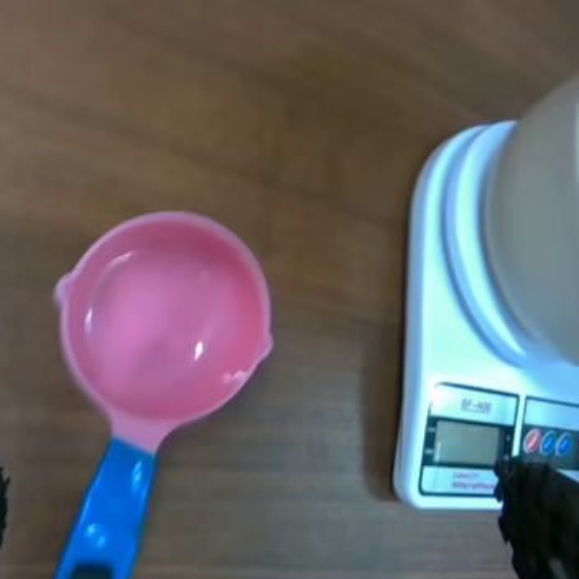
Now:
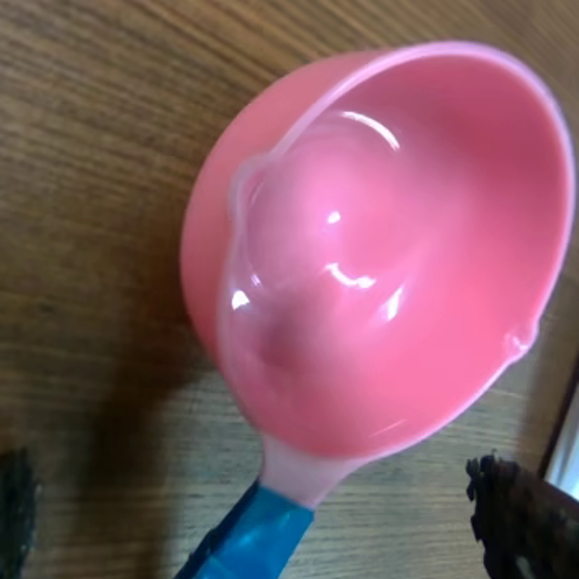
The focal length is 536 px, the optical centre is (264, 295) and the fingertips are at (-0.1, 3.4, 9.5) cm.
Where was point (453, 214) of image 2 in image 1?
[226, 296]
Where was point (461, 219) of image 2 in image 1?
[232, 299]
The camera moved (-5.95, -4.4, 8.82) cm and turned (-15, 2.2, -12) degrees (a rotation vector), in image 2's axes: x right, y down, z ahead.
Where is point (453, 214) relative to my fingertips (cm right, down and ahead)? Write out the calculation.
Match in image 1: (226, 296)
Lens distortion: small
Corrected for the turn = (226, 296) rotated by (15, -2.2, 12) degrees = (219, 143)
Shift in x = 219 - 453 = -234 px
Pixels from centre = 219 - 264 = -45 px
Depth = (focal length × move right - pixels from centre × move ahead) / shift = (536 × (-5.95) - (-45) × 8.82) / (-234) = (-3189.2 - (-396.9)) / (-234) = -2792.3 / (-234) = 11.9 cm
Right of the camera = (x - centre x) × depth / focal length = (453 - 264) × 11.9 / 536 = 4.2 cm
Down from the camera = (y - centre y) × depth / focal length = (214 - 295) × 11.9 / 536 = -1.8 cm
From the fingertips = (right, down, depth) - fingertips = (4.2, -1.8, 11.9) - (-0.1, 3.4, 9.5) = (4.3, -5.2, 2.4) cm
Between the fingers? no
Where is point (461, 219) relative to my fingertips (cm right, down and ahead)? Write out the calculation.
Match in image 1: (232, 299)
Lens distortion: small
Corrected for the turn = (232, 299) rotated by (15, -2.2, 12) degrees = (225, 147)
Shift in x = 225 - 461 = -236 px
Pixels from centre = 225 - 264 = -39 px
Depth = (focal length × move right - pixels from centre × move ahead) / shift = (536 × (-5.95) - (-39) × 8.82) / (-236) = (-3189.2 - (-343.98)) / (-236) = -2845.22 / (-236) = 12.1 cm
Right of the camera = (x - centre x) × depth / focal length = (461 - 264) × 12.1 / 536 = 4.4 cm
Down from the camera = (y - centre y) × depth / focal length = (219 - 295) × 12.1 / 536 = -1.7 cm
From the fingertips = (right, down, depth) - fingertips = (4.4, -1.7, 12.1) - (-0.1, 3.4, 9.5) = (4.5, -5.1, 2.6) cm
Between the fingers? no
